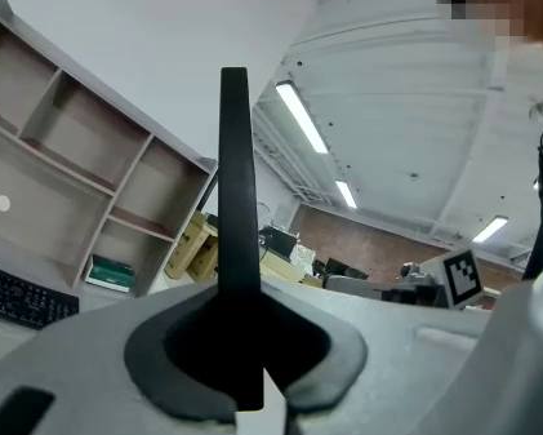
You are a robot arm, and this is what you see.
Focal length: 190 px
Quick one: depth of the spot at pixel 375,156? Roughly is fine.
The depth is 2.76 m.
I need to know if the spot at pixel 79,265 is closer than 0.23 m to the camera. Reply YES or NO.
NO
